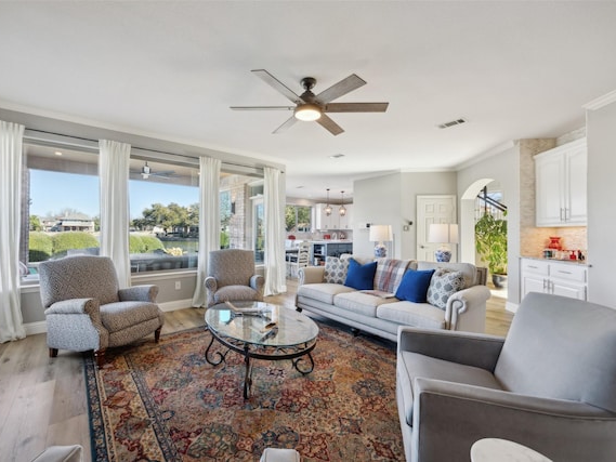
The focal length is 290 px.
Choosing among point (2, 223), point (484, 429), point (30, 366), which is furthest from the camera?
point (2, 223)

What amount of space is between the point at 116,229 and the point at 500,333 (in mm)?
4979

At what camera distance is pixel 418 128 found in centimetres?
392

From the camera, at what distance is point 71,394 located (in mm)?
2046

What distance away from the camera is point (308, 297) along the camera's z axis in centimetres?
392

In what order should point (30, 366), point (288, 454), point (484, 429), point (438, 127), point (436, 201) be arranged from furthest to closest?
point (436, 201), point (438, 127), point (30, 366), point (484, 429), point (288, 454)

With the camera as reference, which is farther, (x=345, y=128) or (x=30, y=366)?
(x=345, y=128)

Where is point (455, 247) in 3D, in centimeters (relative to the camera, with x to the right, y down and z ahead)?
(313, 34, 636)

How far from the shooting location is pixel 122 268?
3.69m

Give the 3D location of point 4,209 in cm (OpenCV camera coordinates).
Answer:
(-325, -23, 296)

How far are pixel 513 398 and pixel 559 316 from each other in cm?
57

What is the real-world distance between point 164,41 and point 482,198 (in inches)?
290

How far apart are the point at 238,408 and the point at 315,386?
603mm

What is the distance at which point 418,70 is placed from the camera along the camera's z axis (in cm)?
251

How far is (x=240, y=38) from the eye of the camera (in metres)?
2.05

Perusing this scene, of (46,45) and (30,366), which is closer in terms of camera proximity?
(46,45)

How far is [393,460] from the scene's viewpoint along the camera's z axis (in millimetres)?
1550

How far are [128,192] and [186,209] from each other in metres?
0.96

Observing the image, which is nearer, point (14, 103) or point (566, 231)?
point (14, 103)

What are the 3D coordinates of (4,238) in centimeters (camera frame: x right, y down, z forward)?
(-324, 8, 295)

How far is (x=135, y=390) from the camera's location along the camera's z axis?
83.5 inches

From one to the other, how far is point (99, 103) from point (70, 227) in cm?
166

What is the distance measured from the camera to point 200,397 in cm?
204
